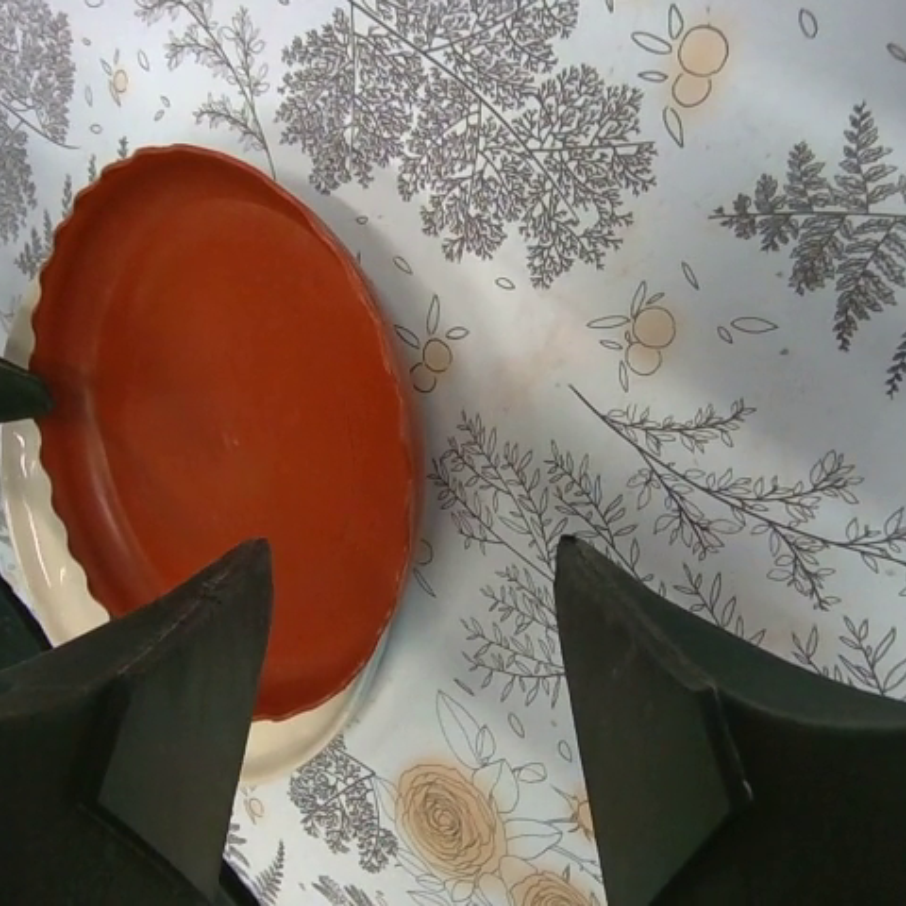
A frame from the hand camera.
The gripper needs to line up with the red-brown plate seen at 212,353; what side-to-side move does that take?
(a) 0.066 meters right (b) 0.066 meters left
b
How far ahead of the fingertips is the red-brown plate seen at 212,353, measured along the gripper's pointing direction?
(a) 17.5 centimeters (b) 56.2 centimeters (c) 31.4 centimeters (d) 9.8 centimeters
d
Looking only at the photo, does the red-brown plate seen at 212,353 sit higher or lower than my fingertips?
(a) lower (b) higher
b
